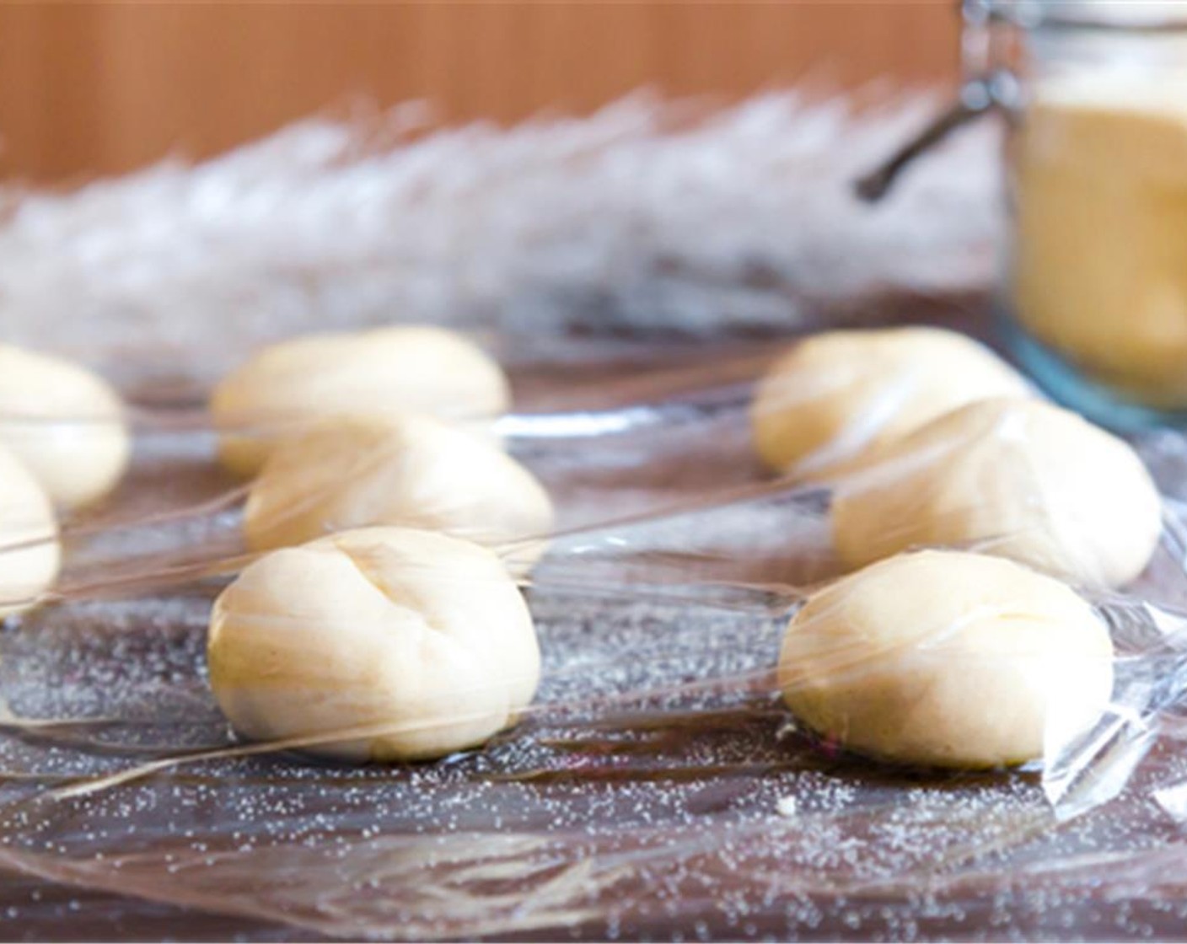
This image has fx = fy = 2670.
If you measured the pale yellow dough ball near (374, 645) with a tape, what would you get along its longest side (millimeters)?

about 64 millimetres

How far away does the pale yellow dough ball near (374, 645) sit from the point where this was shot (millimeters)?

about 518 millimetres

